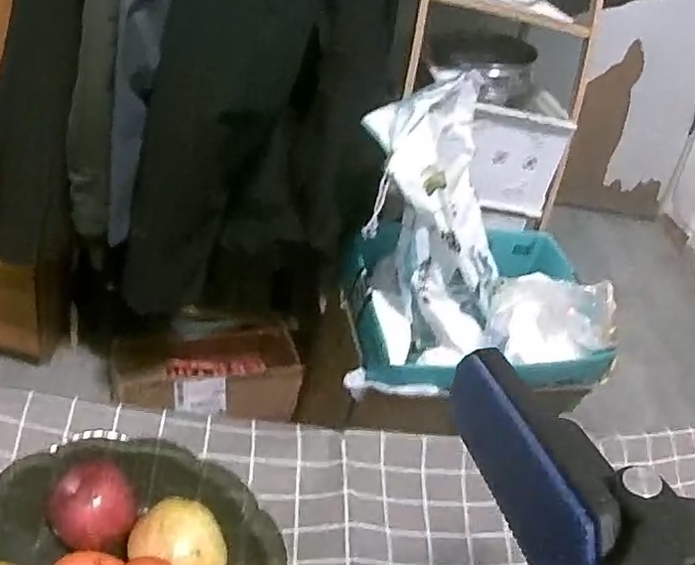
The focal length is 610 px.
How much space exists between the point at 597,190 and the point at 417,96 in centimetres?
153.3

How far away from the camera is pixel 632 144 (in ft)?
6.179

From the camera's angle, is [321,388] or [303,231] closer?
[303,231]

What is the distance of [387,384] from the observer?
708mm

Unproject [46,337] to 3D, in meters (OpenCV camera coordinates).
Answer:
(-0.496, 0.105, 0.932)

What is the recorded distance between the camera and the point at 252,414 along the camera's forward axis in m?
0.907

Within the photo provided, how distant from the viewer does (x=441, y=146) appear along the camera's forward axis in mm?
763

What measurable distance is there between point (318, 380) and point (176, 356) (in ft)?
0.756

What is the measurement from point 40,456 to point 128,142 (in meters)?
0.356

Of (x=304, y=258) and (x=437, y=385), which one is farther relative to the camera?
(x=304, y=258)

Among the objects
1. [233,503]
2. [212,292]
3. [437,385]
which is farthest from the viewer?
[212,292]

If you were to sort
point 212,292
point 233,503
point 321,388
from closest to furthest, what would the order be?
point 233,503, point 321,388, point 212,292

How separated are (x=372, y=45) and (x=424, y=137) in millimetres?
129

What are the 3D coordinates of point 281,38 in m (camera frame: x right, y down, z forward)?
(-0.063, -0.253, 0.595)

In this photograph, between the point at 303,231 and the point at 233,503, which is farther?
the point at 303,231

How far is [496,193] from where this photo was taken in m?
0.959

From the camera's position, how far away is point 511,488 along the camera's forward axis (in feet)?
0.311

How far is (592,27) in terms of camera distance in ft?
2.779

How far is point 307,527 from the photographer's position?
479mm

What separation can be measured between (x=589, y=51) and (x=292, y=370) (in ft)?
2.209

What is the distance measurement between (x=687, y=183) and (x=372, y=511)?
1924mm

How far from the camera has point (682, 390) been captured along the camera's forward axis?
53.17 inches

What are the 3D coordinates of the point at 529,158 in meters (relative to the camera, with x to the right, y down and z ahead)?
(0.295, -0.183, 0.927)
